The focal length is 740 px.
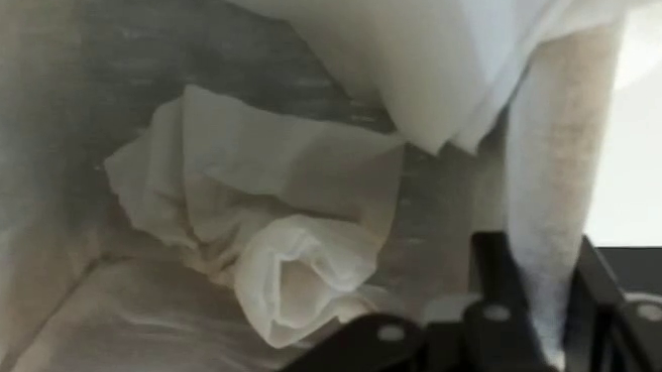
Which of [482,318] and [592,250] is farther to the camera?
[592,250]

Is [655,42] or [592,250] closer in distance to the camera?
[592,250]

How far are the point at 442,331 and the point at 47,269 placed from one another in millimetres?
125

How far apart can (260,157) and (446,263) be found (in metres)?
0.06

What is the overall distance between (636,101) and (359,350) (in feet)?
0.91

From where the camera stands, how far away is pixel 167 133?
0.712 feet

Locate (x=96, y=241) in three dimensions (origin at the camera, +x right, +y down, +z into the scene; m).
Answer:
(-0.069, 0.017, 0.224)

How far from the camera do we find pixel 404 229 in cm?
21.1

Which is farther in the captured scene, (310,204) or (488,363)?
(310,204)

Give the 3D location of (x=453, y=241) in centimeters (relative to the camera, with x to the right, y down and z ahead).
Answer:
(3.4, 1.5, 20.2)

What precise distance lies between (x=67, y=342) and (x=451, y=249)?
10.6 cm

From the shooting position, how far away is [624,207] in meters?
0.38

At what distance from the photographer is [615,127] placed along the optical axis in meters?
0.35

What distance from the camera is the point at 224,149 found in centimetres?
21.4

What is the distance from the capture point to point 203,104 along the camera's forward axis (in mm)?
214

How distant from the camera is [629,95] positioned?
34.2cm

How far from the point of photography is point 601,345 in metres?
0.14
